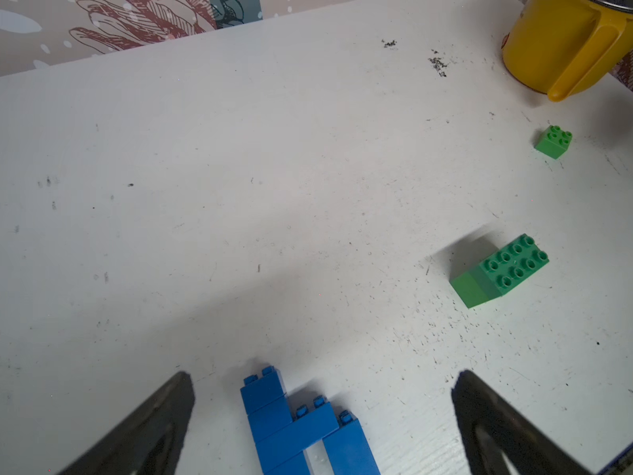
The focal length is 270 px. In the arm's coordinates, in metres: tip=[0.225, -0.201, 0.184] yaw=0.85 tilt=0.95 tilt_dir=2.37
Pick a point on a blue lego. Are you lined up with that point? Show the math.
Blue lego: at (294, 428)
Spot straight below the gripper: (309, 381)
Offset right in the image ≈ -0.013 m
Offset up in the image ≈ -0.030 m
Image right, in the arm's axes = (cos(yaw), sin(yaw)) = (cos(0.85), sin(0.85)) = (0.660, 0.751)
Image up, in the arm's axes = (-sin(yaw), cos(yaw)) = (-0.751, 0.660)
Move = offset right · image right + offset up · image up = -0.013 · (0.660, 0.751) + (-0.030) · (-0.751, 0.660) = (0.014, -0.030) m
New position = tip + move = (0.225, -0.201) + (0.014, -0.030) = (0.239, -0.231) m
Length of the move = √(0.014² + (-0.030)²) = 0.033 m
Lined up (within 0.02 m)? 0.033 ≥ 0.02, so no
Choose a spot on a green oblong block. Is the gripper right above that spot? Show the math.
Green oblong block: at (500, 271)
Spot straight below the gripper: (309, 381)
Offset right in the image ≈ 0.171 m
Offset up in the image ≈ 0.084 m
Image right, in the arm's axes = (cos(yaw), sin(yaw)) = (cos(0.85), sin(0.85)) = (0.660, 0.751)
Image up, in the arm's axes = (-sin(yaw), cos(yaw)) = (-0.751, 0.660)
Move = offset right · image right + offset up · image up = 0.171 · (0.660, 0.751) + 0.084 · (-0.751, 0.660) = (0.050, 0.184) m
New position = tip + move = (0.225, -0.201) + (0.050, 0.184) = (0.275, -0.017) m
Length of the move = √(0.050² + 0.184²) = 0.191 m
Lined up (within 0.02 m)? 0.191 ≥ 0.02, so no
